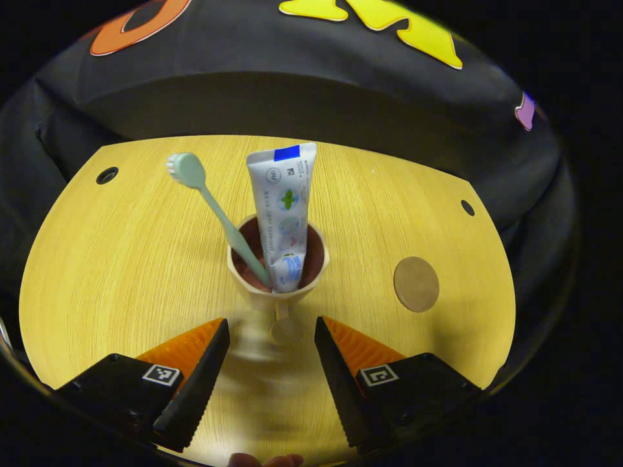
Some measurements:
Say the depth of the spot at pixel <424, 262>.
27 centimetres
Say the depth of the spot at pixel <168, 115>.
26 centimetres
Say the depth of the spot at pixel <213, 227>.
23 centimetres
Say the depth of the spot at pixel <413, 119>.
32 centimetres
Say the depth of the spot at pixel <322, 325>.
14 centimetres
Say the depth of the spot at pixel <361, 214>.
29 centimetres
